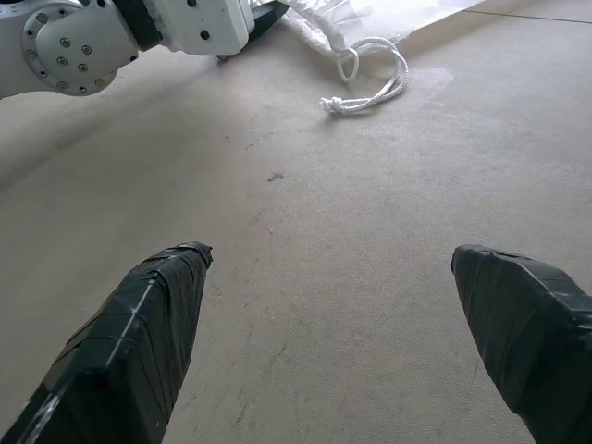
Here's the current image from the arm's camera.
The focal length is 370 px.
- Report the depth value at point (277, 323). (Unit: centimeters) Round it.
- Approximately 13 centimeters.
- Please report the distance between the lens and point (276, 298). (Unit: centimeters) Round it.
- Approximately 14 centimeters.
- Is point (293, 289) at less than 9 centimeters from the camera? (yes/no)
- No.
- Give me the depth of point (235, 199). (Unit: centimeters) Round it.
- Approximately 18 centimeters.
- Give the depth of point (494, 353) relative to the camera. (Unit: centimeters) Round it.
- Approximately 8 centimeters.
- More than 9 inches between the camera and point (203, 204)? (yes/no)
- No.
